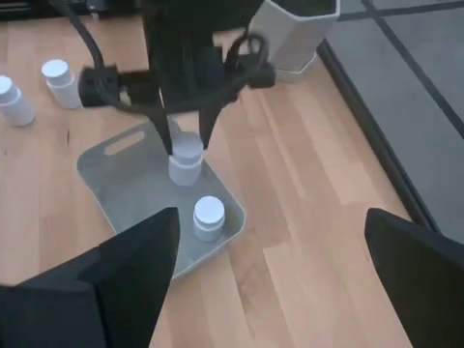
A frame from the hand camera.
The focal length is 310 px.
> how far forward must the claw go to be level with the held bottle
It may not be in the frame, in which case answer "skip".
24.1 cm
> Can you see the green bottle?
No
